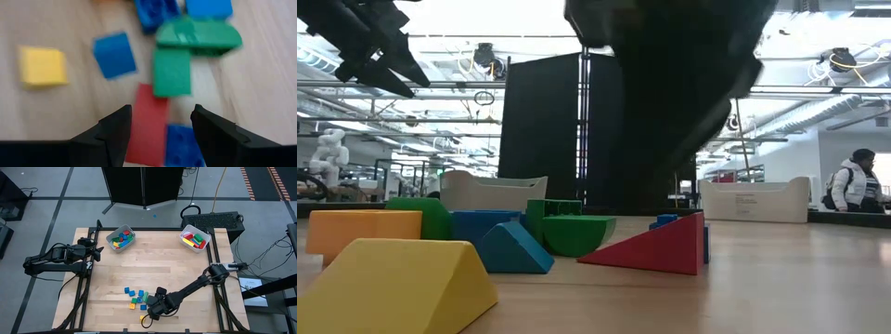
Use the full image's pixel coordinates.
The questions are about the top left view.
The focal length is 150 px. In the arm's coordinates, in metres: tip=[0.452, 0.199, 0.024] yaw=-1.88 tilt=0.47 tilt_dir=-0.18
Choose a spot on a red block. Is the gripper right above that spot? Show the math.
Red block: pixel (149, 121)
Going straight down, the gripper lands at: (162, 109)
Gap right in the image ≈ -0.010 m
Gap up in the image ≈ -0.009 m
Image right, in the arm's axes = (cos(yaw), sin(yaw)) = (cos(-1.88), sin(-1.88)) = (-0.304, -0.953)
Image up, in the arm's axes = (-sin(yaw), cos(yaw)) = (0.953, -0.304)
Move = gap right · image right + gap up · image up = -0.010 · (-0.304, -0.953) + (-0.009) · (0.953, -0.304) = (-0.006, 0.012) m
New position = tip + move = (0.452, 0.199) + (-0.006, 0.012) = (0.446, 0.211) m
Length of the move = √((-0.006)² + 0.012²) = 0.013 m
Lined up (within 0.02 m)? 0.013 < 0.02, so yes
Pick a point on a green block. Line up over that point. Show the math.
Green block: pixel (171, 72)
Going straight down, the gripper lands at: (162, 109)
Gap right in the image ≈ 0.007 m
Gap up in the image ≈ 0.028 m
Image right, in the arm's axes = (cos(yaw), sin(yaw)) = (cos(-1.88), sin(-1.88)) = (-0.304, -0.953)
Image up, in the arm's axes = (-sin(yaw), cos(yaw)) = (0.953, -0.304)
Move = gap right · image right + gap up · image up = 0.007 · (-0.304, -0.953) + 0.028 · (0.953, -0.304) = (0.025, -0.015) m
New position = tip + move = (0.452, 0.199) + (0.025, -0.015) = (0.477, 0.184) m
Length of the move = √(0.025² + (-0.015)²) = 0.029 m
Already lined up (within 0.02 m)? 0.029 ≥ 0.02, so no
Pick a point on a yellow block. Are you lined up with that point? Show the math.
Yellow block: pixel (43, 66)
Going straight down, the gripper lands at: (162, 109)
Gap right in the image ≈ -0.100 m
Gap up in the image ≈ 0.034 m
Image right, in the arm's axes = (cos(yaw), sin(yaw)) = (cos(-1.88), sin(-1.88)) = (-0.304, -0.953)
Image up, in the arm's axes = (-sin(yaw), cos(yaw)) = (0.953, -0.304)
Move = gap right · image right + gap up · image up = -0.100 · (-0.304, -0.953) + 0.034 · (0.953, -0.304) = (0.063, 0.085) m
New position = tip + move = (0.452, 0.199) + (0.063, 0.085) = (0.515, 0.284) m
Length of the move = √(0.063² + 0.085²) = 0.106 m
Lined up (within 0.02 m)? 0.106 ≥ 0.02, so no
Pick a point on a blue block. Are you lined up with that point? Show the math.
Blue block: pixel (114, 54)
Going straight down, the gripper lands at: (162, 109)
Gap right in the image ≈ -0.040 m
Gap up in the image ≈ 0.044 m
Image right, in the arm's axes = (cos(yaw), sin(yaw)) = (cos(-1.88), sin(-1.88)) = (-0.304, -0.953)
Image up, in the arm's axes = (-sin(yaw), cos(yaw)) = (0.953, -0.304)
Move = gap right · image right + gap up · image up = -0.040 · (-0.304, -0.953) + 0.044 · (0.953, -0.304) = (0.054, 0.025) m
New position = tip + move = (0.452, 0.199) + (0.054, 0.025) = (0.506, 0.224) m
Length of the move = √(0.054² + 0.025²) = 0.060 m
Lined up (within 0.02 m)? 0.060 ≥ 0.02, so no
